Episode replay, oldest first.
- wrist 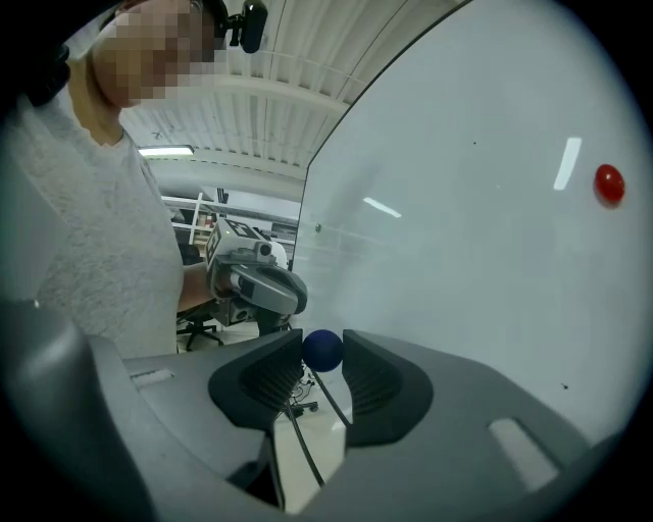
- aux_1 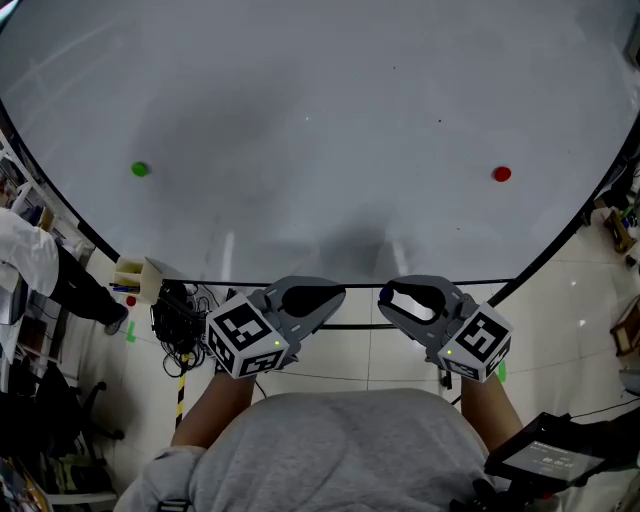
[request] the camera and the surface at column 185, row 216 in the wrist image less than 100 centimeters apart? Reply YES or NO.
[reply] NO
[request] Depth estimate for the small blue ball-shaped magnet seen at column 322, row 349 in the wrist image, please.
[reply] approx. 10.6 centimeters
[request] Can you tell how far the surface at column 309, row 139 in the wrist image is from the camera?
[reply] approx. 197.1 centimeters
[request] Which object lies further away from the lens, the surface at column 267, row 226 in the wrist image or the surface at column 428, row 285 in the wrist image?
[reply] the surface at column 267, row 226 in the wrist image
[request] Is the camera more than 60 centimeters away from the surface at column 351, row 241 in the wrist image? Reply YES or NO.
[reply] NO
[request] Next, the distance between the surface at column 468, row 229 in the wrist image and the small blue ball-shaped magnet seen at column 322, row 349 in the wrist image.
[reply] approx. 18.1 centimeters
